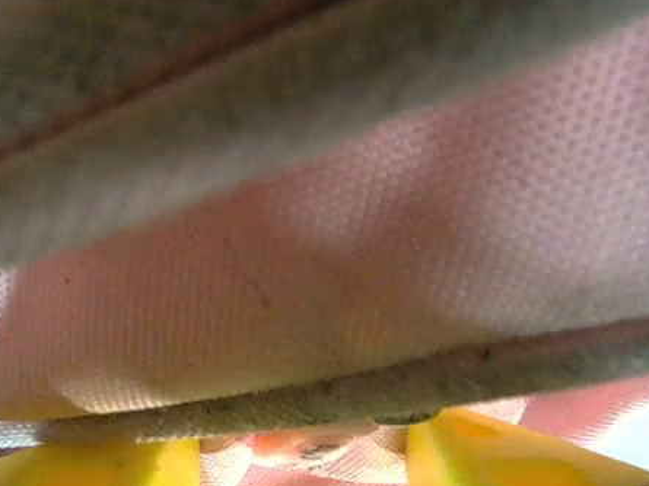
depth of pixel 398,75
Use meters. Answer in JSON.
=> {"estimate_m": 0.051}
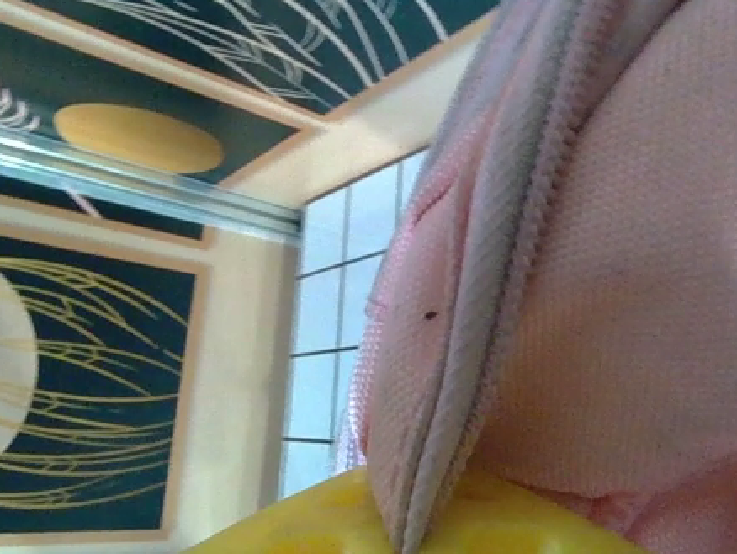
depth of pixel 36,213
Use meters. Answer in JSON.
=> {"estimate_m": 0.759}
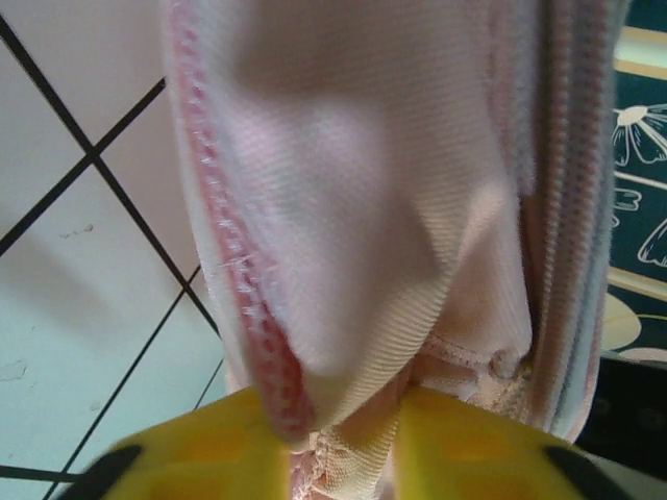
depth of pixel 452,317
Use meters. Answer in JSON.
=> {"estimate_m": 0.087}
